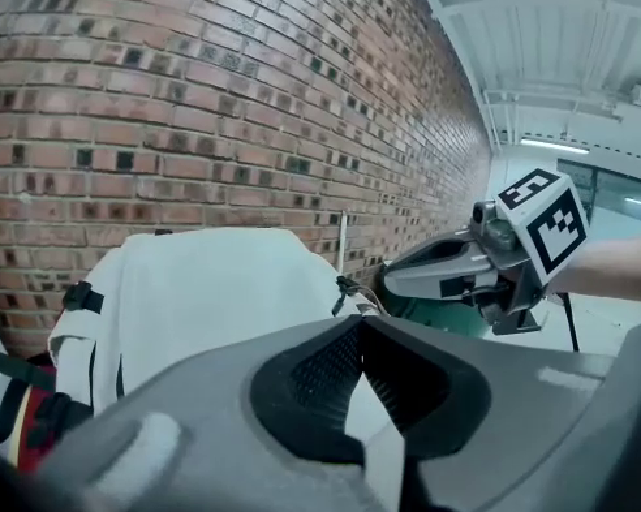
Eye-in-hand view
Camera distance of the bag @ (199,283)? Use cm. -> 22.7 centimeters.
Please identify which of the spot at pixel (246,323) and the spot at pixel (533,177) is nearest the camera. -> The spot at pixel (533,177).
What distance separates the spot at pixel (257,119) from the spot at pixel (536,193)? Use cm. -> 61.8 centimeters.
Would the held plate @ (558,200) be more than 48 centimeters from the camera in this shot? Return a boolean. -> Can't see any held plate.
